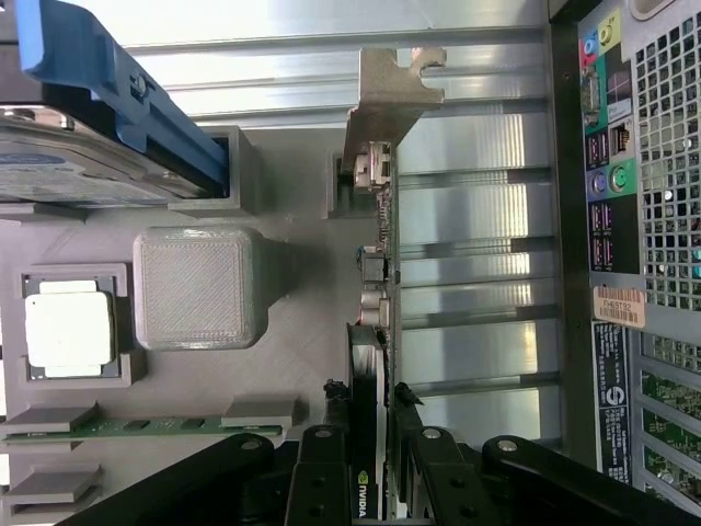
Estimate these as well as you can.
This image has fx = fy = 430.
depth offset the spot at pixel (463,71) relative to the spot at pixel (668,79)	0.072 m
the spot at pixel (52,41) depth from viewpoint	0.078 m
the spot at pixel (308,81)-the spot at pixel (61,189) closer to camera	the spot at pixel (61,189)
distance from camera to the spot at pixel (182,141)	0.148 m
the spot at pixel (463,71)–the spot at pixel (668,79) distance	0.102 m
the spot at pixel (635,199) depth	0.195 m
Euclidean the spot at pixel (635,199)–the spot at pixel (308,81)	0.177 m
